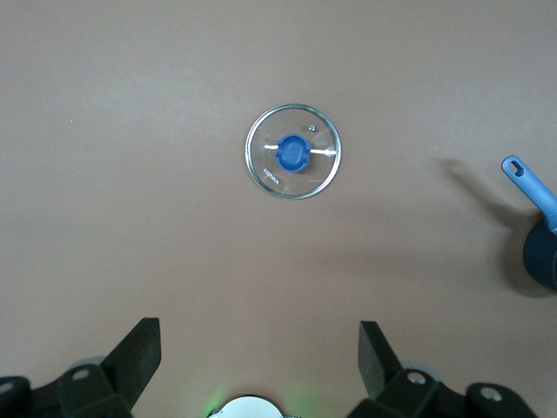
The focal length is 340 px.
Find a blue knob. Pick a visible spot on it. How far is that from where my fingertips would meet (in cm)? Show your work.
Where the fingertips would meet: pixel (260, 340), depth ≈ 16.4 cm
Blue knob: pixel (292, 154), depth ≈ 55.9 cm
Forward = object depth − fingertip depth = 55.9 − 16.4 = 39.5 cm
Right of the fingertips ≈ 3.0 cm
Down from the fingertips ≈ -15.8 cm
Straight-line distance = √(forward² + right² + down²) = √(39.5² + 3.0² + (-15.8)²) = 42.6 cm
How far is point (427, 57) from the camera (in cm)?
58.6
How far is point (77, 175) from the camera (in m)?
0.630
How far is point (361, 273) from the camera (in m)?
0.657
